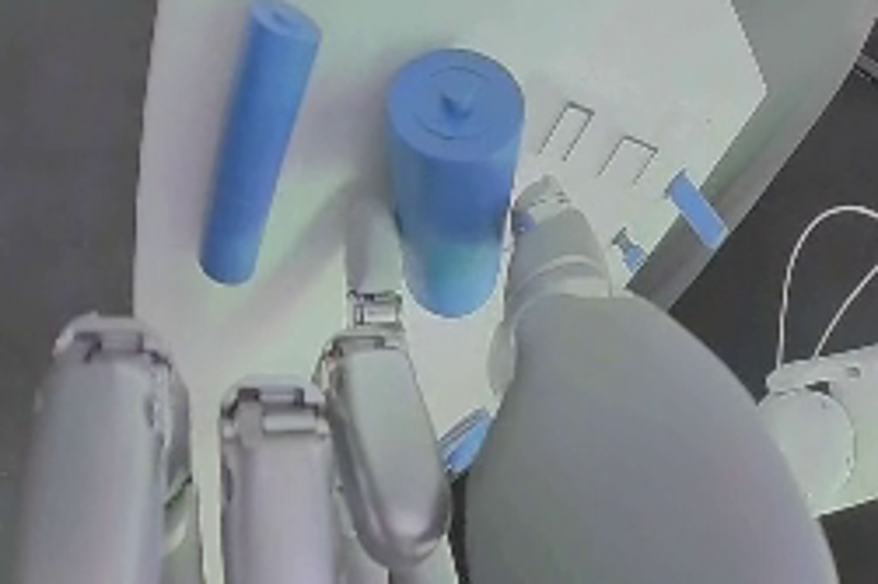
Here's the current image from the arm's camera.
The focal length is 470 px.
The photo places the blue cylinder located at (x=281, y=47) at a depth of 73 mm.
Physically, the blue cylinder located at (x=281, y=47) is about 49 mm in length.
